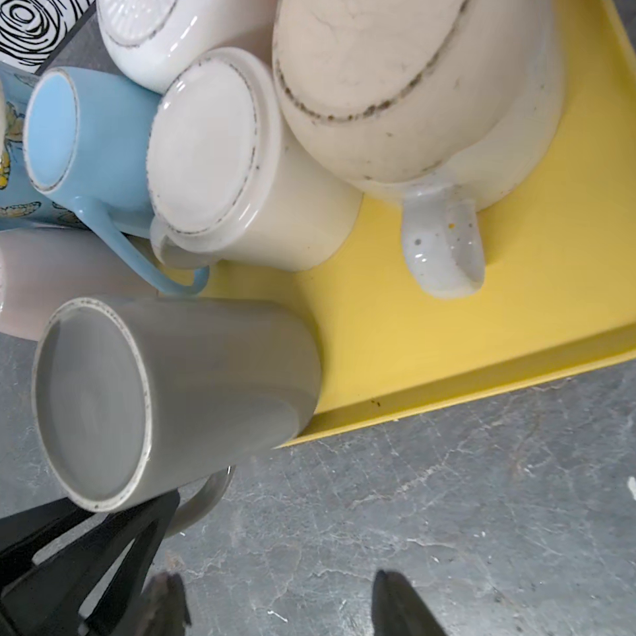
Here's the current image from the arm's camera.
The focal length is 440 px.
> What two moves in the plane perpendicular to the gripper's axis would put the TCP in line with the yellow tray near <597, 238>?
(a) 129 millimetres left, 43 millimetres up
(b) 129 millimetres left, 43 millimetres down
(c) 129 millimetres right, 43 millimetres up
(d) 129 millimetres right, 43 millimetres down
c
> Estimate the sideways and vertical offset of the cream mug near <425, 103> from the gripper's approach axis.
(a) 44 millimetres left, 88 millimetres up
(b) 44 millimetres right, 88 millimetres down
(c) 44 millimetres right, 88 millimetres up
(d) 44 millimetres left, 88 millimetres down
c
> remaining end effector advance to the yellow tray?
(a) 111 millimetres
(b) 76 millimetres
a
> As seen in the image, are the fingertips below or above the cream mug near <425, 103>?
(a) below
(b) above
a
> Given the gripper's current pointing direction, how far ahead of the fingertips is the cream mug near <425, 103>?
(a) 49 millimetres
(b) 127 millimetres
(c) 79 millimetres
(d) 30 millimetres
c
